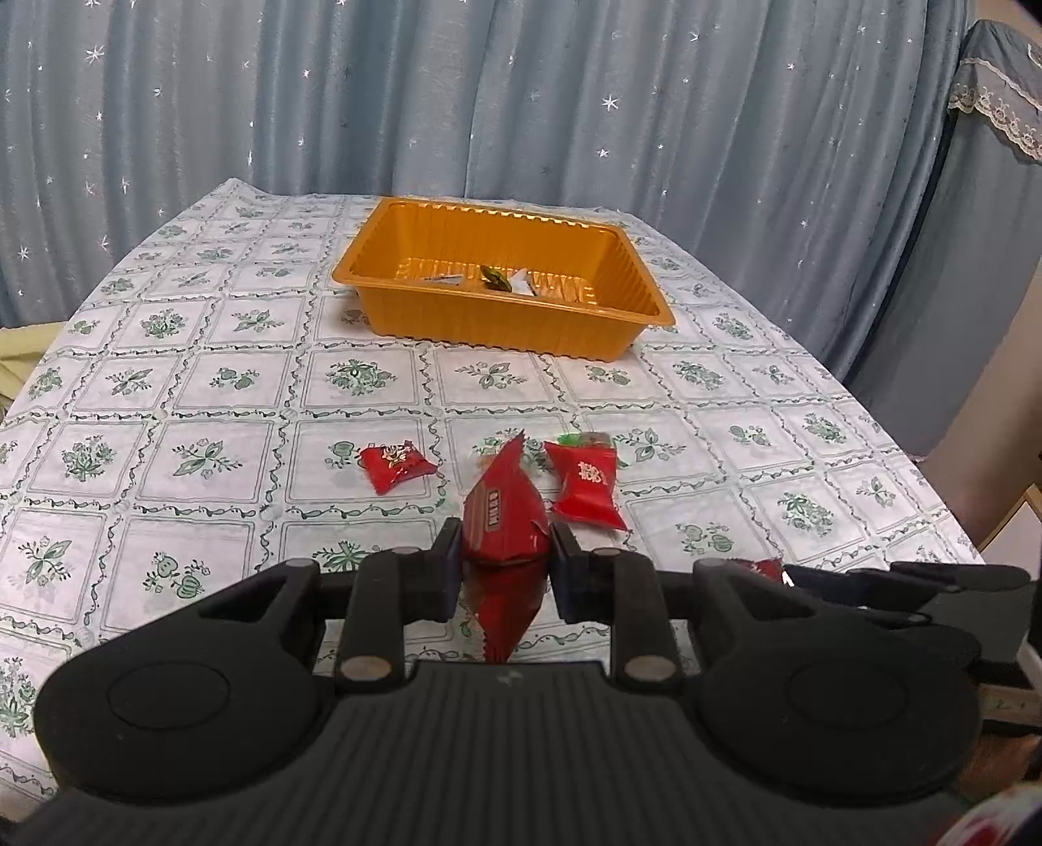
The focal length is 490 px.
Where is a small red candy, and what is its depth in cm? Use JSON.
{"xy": [394, 466], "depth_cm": 27.3}
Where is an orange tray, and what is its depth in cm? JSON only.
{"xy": [502, 326], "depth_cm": 38.7}
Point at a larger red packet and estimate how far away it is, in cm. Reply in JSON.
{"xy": [587, 485], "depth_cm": 26.7}
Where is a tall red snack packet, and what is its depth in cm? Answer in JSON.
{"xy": [502, 515], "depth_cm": 13.6}
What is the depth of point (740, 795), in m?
0.035
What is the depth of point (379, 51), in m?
0.654
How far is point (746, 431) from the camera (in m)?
0.371
